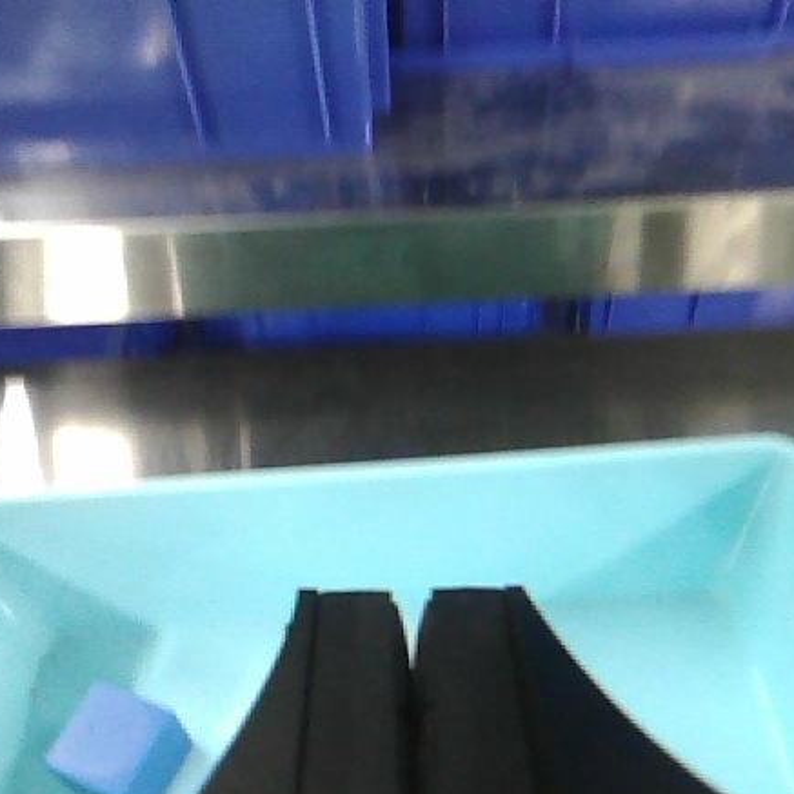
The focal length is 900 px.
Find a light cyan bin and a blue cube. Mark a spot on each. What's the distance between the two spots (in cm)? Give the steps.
Light cyan bin: pixel (693, 567), depth ≈ 37.6 cm
Blue cube: pixel (124, 745), depth ≈ 32.4 cm
Gap in the image plane ≈ 22.7 cm
Depth gap = 37.6 - 32.4 = 5.2 cm
Straight-line distance = √(gap in the image plane² + depth gap²) = √(22.7² + 5.2²) = 23.3 cm
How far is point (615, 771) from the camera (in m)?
0.08
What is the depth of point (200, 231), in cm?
42.9
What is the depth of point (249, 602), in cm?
37.6
